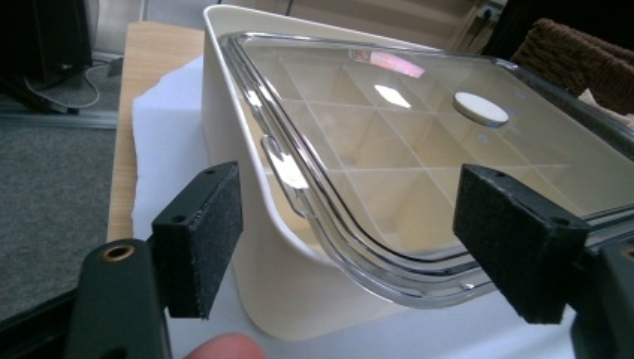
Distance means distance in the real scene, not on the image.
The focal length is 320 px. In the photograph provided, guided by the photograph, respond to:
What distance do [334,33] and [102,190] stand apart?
0.95 m

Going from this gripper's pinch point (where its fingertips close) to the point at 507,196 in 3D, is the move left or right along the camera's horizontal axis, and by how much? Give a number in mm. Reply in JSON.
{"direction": "right", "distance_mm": 36}

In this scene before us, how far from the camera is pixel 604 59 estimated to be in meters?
0.30

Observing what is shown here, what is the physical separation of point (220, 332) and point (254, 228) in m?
0.07

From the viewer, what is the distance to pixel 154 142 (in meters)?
0.21

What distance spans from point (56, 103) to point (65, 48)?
0.22m

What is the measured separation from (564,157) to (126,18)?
1.98m

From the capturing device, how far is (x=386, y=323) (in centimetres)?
16.9

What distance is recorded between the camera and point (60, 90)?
3.800 feet

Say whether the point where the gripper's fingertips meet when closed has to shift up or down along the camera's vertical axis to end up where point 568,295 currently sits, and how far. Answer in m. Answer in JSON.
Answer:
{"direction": "down", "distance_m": 0.018}

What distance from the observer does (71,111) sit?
109.2 cm

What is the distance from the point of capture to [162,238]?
66 mm

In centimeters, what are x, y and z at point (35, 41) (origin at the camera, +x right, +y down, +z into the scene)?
(-85.8, -42.2, 98.6)

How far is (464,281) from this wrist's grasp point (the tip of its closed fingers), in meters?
0.04

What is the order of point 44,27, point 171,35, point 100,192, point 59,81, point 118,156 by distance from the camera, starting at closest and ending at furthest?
point 118,156
point 171,35
point 100,192
point 44,27
point 59,81

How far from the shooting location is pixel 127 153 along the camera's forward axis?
0.22 metres

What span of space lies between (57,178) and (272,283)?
107.9cm

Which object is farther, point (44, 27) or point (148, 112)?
point (44, 27)

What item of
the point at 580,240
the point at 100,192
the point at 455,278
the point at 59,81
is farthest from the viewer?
the point at 59,81

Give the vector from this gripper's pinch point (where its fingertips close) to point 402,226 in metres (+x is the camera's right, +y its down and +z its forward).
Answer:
(0.047, 0.025, 0.100)

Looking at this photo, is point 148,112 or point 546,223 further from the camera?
point 148,112

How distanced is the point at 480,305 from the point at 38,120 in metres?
1.34

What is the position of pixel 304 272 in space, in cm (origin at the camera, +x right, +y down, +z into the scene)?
(-0.3, 2.6, 9.1)

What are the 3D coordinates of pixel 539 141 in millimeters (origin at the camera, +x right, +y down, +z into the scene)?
(179, -30, 257)

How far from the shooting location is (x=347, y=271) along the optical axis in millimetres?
84

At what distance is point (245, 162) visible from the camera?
0.340ft

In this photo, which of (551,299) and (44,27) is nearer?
(551,299)
